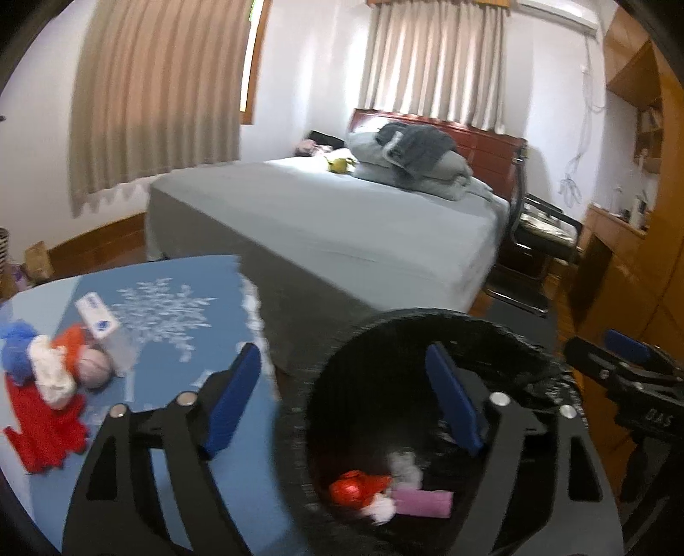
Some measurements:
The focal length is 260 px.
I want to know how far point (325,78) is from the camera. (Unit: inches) 97.8 inches
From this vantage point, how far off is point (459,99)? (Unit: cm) 176.7 centimetres
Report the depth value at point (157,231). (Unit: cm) 126.5 centimetres
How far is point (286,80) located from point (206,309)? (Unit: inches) 113.3 inches
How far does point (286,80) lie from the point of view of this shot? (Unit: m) 2.141 metres
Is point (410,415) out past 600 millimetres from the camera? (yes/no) no
